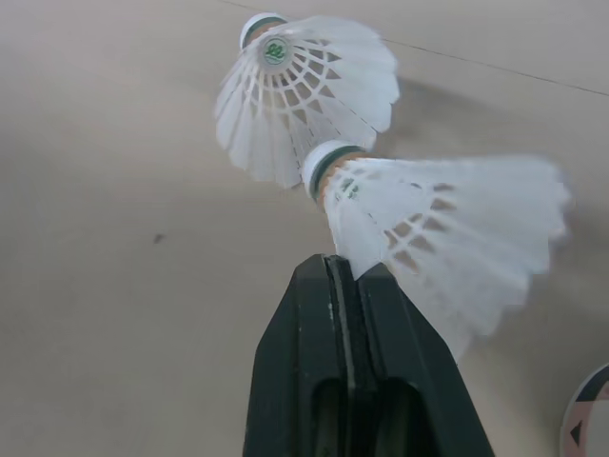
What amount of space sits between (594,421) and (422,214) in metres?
0.070

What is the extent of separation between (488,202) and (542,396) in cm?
5.8

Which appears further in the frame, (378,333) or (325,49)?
(325,49)

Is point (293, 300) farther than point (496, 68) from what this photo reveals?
No

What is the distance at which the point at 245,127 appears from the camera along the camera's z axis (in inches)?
6.21

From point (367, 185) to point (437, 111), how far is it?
6.5 cm

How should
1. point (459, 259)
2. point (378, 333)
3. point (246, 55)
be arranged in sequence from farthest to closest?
1. point (246, 55)
2. point (459, 259)
3. point (378, 333)

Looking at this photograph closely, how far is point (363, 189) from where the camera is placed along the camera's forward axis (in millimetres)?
117

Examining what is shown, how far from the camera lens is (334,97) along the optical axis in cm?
15.7

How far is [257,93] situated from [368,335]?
126mm

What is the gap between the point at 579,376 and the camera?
10.7 cm

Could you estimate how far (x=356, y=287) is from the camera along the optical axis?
7.3 cm

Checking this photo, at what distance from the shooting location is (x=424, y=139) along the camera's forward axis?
152 mm

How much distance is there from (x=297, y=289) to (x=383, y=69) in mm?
123

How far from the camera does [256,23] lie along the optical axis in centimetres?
16.3

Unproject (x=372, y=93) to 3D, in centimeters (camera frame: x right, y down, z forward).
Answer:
(2.8, -5.7, 15.6)

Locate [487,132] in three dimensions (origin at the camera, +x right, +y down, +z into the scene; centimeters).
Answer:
(7.2, -3.8, 14.6)

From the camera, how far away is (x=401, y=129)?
0.519 ft

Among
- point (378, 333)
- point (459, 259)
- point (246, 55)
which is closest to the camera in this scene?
point (378, 333)

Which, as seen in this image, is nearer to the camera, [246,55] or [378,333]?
[378,333]

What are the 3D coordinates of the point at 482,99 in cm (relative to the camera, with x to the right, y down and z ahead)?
(7.5, -5.5, 15.7)

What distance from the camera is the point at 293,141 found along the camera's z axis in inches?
6.07
